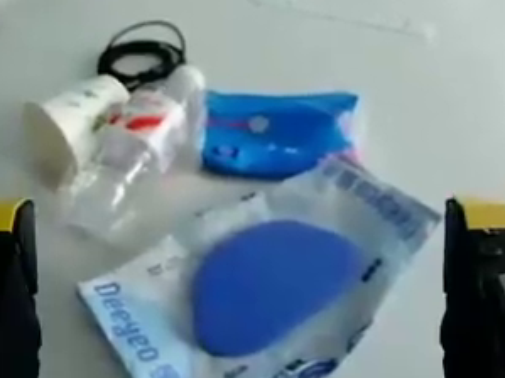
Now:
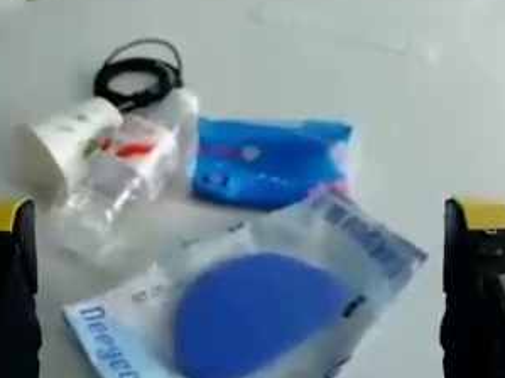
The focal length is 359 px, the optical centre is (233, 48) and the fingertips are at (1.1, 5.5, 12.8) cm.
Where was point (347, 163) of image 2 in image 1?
[354, 132]
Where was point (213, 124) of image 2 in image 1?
[222, 96]
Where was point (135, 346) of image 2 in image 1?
[153, 321]
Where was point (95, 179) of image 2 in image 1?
[104, 154]
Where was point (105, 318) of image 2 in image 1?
[120, 293]
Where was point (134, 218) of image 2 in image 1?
[146, 190]
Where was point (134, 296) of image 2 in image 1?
[149, 269]
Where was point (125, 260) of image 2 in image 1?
[138, 235]
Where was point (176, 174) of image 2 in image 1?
[186, 147]
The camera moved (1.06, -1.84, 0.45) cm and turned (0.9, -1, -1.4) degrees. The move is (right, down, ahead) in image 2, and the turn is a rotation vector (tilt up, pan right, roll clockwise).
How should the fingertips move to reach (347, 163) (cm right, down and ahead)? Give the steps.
Match in image 1: (354, 132)
Lens distortion: too large to triangulate
Depth by eye ≈ 30.8 cm
Right of the camera ≈ 10.6 cm
Down from the camera ≈ 10.7 cm
From the fingertips = (right, down, depth) - fingertips = (10.6, 10.7, 30.8) - (1.1, 5.5, 12.8) = (9.5, 5.2, 18.0) cm
Between the fingers? no
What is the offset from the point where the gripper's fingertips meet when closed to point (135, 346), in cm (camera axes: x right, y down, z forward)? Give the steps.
Match in image 1: (153, 321)
Lens distortion: too large to triangulate
Depth by eye ≈ 14.9 cm
Right of the camera ≈ -5.7 cm
Down from the camera ≈ 17.4 cm
From the fingertips = (right, down, depth) - fingertips = (-5.7, 17.4, 14.9) - (1.1, 5.5, 12.8) = (-6.8, 11.9, 2.1) cm
Between the fingers? no
